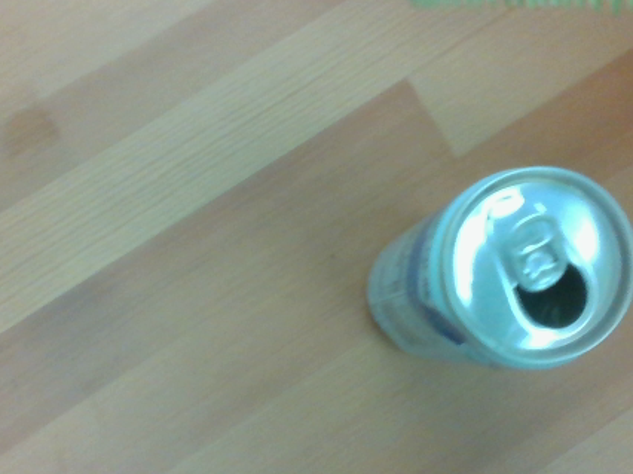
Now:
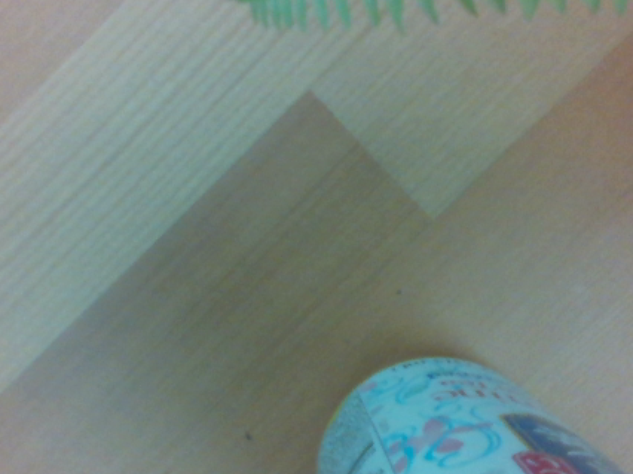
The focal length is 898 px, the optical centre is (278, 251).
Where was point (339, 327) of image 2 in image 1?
[395, 207]
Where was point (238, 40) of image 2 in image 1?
[372, 46]
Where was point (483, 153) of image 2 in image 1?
[489, 131]
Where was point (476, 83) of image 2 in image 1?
[491, 94]
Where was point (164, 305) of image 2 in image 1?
[304, 173]
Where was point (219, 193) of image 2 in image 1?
[345, 121]
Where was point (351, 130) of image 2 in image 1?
[421, 103]
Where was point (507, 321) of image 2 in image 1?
hidden
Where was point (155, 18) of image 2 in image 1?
[332, 25]
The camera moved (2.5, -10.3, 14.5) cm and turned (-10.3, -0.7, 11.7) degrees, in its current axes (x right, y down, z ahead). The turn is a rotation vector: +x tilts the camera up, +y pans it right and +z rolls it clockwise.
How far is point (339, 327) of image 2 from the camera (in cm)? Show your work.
Same point in image 1: (395, 207)
Lens distortion: small
With the camera's turn undone = (395, 207) rotated by (10.3, 0.7, -11.7) degrees = (381, 18)
Shift in y = 18 − 327 = -309 px
Pixels from centre = 18 − 251 = -233 px
Depth = (focal length × move down − pixels from centre × move ahead) / shift = (898 × (-10.3) − (-233) × 14.5) / (-309) = (-9249.4 − (-3378.5)) / (-309) = -5870.9 / (-309) = 19.0 cm
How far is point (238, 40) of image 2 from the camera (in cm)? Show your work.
Same point in image 1: (372, 46)
Lens distortion: small
With the camera's turn undone = (372, 46) rotated by (10.3, 0.7, -11.7) degrees = (326, -150)
Shift in y = -150 − 40 = -190 px
Pixels from centre = -150 − 251 = -401 px
Depth = (focal length × move down − pixels from centre × move ahead) / shift = (898 × (-10.3) − (-401) × 14.5) / (-190) = (-9249.4 − (-5814.5)) / (-190) = -3434.9 / (-190) = 18.1 cm
